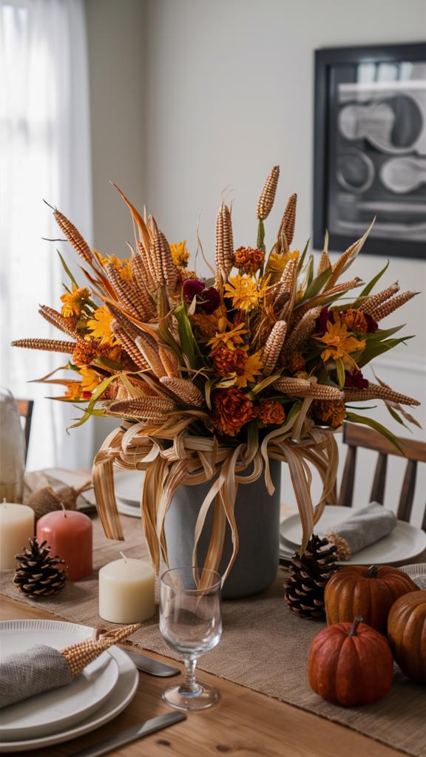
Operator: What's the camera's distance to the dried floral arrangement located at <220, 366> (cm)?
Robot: 134 cm.
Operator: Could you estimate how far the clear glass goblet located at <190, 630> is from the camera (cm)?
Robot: 120 cm.
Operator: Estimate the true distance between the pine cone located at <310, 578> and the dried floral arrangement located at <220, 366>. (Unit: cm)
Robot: 31 cm.
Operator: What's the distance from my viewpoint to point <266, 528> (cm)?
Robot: 148 cm.
